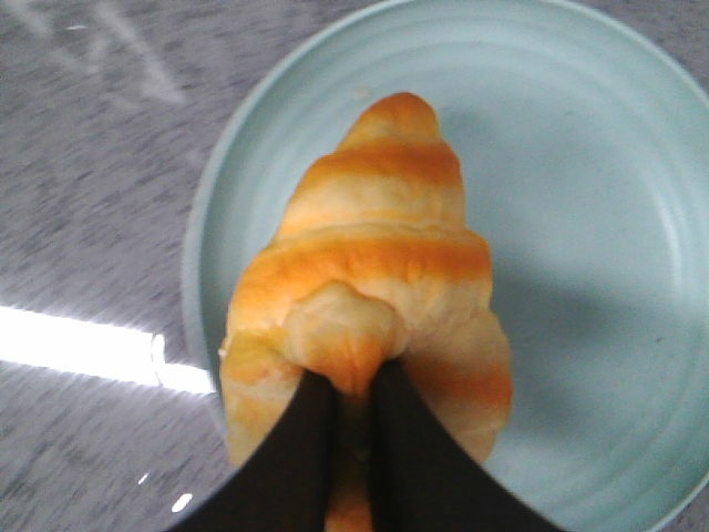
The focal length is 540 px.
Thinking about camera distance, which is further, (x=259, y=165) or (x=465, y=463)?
(x=259, y=165)

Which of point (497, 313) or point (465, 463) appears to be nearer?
point (465, 463)

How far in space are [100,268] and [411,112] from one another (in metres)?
0.125

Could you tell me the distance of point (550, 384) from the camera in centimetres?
20.8

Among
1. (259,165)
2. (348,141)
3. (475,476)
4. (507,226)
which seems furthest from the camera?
(507,226)

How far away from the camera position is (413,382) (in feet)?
0.356

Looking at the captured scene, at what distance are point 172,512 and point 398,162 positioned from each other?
0.153 meters

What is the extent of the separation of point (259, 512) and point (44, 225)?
16.2cm

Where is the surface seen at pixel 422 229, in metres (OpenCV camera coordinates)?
(0.014, -0.005, 0.118)

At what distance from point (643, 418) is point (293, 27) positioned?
197 millimetres

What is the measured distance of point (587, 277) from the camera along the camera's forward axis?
21.0cm

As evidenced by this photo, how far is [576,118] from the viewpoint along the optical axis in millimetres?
206

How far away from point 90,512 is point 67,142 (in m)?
0.129

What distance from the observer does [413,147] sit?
0.418 feet

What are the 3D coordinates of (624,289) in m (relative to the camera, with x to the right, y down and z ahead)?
(0.102, 0.014, 0.211)

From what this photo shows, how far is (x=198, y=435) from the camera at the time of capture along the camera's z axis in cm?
19.5

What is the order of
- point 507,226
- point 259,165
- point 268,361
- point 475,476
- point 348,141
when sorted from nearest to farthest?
point 475,476 < point 268,361 < point 348,141 < point 259,165 < point 507,226

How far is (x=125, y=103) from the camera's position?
19.1 cm

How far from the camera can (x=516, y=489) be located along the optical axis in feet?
0.671

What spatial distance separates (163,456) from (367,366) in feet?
0.414

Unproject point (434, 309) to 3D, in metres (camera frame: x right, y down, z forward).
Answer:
(0.016, 0.011, 0.112)

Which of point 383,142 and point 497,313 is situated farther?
point 497,313

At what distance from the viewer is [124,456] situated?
0.630 feet
